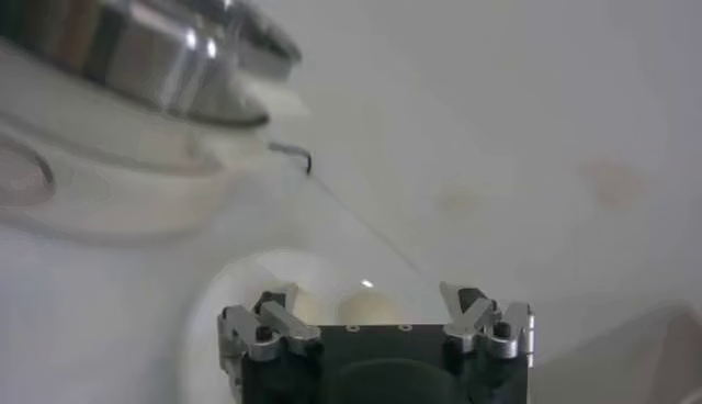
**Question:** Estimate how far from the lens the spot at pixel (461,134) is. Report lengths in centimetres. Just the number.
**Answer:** 61.4

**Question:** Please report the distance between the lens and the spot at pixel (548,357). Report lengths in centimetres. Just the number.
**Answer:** 62.8

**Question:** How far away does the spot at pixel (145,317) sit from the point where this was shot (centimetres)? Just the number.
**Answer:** 29.0

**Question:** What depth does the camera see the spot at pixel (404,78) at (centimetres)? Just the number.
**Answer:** 63.2

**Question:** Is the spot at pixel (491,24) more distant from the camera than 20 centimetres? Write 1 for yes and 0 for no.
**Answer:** 1

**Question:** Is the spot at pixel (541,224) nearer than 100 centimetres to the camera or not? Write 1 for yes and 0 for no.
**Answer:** 1

